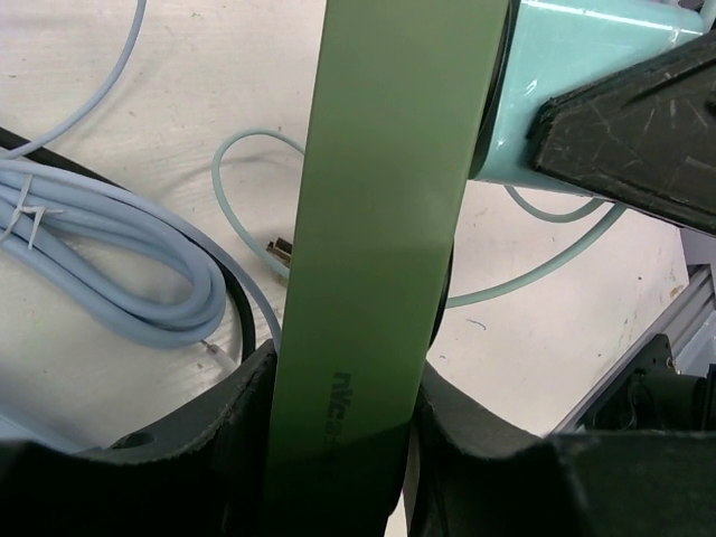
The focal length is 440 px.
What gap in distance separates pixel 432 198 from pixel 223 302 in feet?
0.529

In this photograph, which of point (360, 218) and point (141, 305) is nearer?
point (360, 218)

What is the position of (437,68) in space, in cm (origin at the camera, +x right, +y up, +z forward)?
(1.2, 3.3, 6.9)

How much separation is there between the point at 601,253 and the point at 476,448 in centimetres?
46.5

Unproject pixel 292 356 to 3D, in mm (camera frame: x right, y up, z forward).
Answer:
(-13, -15, 80)

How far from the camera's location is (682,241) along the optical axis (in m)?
0.602

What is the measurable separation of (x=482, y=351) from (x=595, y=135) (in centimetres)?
28.2

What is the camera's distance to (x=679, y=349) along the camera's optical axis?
56.4 cm

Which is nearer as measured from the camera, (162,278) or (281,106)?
(162,278)

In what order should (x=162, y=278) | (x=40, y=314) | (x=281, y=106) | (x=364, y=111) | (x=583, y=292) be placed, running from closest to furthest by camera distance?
(x=364, y=111), (x=40, y=314), (x=162, y=278), (x=281, y=106), (x=583, y=292)

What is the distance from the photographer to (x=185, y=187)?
22.0 cm

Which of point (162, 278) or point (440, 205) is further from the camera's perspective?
point (162, 278)

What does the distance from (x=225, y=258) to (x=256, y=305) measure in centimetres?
3.6

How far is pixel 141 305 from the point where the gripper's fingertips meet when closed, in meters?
0.102

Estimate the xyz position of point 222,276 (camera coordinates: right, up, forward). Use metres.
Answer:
(-0.069, -0.002, 0.209)

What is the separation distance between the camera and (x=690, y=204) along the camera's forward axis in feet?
0.289

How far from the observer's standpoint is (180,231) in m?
0.196

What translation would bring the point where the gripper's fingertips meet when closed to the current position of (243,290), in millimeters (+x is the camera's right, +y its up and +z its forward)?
(-57, 15, 84)

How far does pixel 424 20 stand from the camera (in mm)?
67

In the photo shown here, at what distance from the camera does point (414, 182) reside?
0.241 ft

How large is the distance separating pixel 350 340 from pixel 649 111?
0.070 meters

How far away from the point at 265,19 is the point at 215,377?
202 millimetres

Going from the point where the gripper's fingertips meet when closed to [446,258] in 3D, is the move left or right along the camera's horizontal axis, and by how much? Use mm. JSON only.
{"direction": "right", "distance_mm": 23}

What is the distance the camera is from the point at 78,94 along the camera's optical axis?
0.639 feet

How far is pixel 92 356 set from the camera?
0.634 feet

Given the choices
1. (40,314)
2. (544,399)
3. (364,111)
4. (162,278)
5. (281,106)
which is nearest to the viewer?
(364,111)

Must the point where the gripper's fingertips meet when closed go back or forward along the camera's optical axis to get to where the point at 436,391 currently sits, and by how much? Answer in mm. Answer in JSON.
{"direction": "back", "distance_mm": 52}
